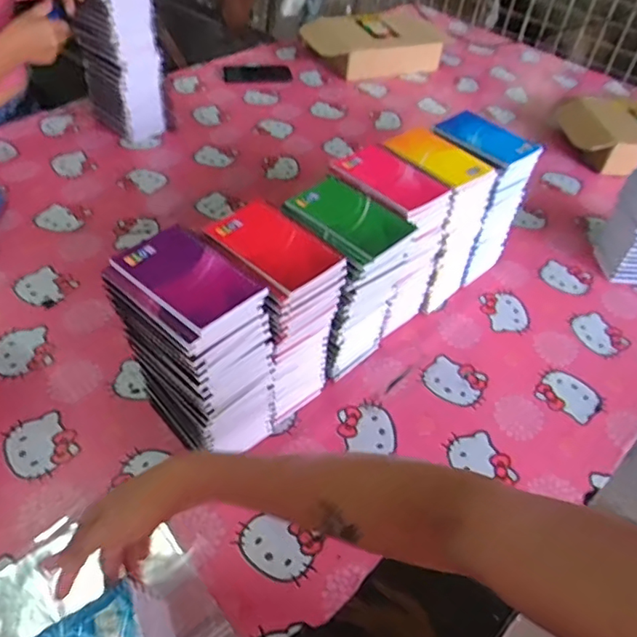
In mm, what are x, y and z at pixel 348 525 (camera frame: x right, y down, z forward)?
(23, 156, 424)

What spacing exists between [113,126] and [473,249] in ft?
2.562

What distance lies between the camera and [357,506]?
42.2cm

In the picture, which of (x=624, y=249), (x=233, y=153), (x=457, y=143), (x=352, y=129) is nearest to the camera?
(x=457, y=143)

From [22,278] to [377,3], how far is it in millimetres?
1913

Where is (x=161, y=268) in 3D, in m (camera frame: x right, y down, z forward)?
(-0.148, -0.047, 0.530)

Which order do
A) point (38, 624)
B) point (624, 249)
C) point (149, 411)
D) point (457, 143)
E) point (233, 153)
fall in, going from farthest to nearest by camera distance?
point (233, 153), point (624, 249), point (457, 143), point (149, 411), point (38, 624)

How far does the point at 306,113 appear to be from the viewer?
1317 millimetres

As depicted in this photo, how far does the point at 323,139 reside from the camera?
4.086 feet

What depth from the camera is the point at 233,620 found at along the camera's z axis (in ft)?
1.805

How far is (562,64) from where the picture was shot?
1953 mm

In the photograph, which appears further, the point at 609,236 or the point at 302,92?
the point at 302,92

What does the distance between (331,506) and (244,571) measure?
0.708 feet

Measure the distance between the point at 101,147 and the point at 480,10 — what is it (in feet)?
4.599

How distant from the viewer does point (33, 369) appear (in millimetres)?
741

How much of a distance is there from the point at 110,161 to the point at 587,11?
1500 mm

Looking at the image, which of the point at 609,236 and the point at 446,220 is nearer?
the point at 446,220

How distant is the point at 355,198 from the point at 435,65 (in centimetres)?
107.6

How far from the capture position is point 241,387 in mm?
571

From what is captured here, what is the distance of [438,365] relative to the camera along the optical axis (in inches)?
31.61

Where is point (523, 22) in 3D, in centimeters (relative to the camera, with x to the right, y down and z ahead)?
(66.7, -96.0, 182.5)

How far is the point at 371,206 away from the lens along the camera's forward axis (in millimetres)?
650
